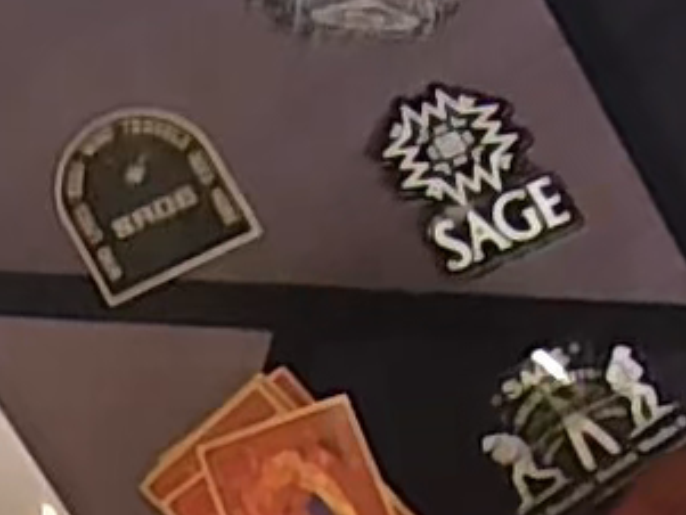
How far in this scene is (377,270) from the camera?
515mm

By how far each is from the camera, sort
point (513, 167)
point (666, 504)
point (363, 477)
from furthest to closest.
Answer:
point (513, 167) > point (363, 477) > point (666, 504)

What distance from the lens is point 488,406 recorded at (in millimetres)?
494

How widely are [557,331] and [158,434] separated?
0.141 meters

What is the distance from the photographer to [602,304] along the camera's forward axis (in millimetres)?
510

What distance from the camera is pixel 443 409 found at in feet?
1.623

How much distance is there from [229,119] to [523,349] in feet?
0.446

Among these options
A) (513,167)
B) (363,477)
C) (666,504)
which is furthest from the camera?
(513,167)

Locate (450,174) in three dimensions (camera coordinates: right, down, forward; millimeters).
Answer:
(38, -30, 525)

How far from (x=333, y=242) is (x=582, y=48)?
0.398ft

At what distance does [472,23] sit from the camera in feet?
1.814

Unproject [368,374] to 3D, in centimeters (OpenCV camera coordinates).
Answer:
(0.9, 4.0, 50.0)

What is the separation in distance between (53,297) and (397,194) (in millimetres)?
127

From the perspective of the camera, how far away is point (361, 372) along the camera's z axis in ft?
1.641

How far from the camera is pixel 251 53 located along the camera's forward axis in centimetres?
54.9

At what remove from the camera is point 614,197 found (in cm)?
52.7

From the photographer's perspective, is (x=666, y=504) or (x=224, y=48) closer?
(x=666, y=504)

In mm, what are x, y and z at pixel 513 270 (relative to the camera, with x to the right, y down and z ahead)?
(60, 5, 514)

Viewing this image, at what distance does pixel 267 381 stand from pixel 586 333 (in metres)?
0.111

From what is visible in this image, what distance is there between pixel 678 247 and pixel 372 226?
107mm

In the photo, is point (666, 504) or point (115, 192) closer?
point (666, 504)

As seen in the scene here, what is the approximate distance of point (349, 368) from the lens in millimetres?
501

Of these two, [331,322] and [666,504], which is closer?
[666,504]
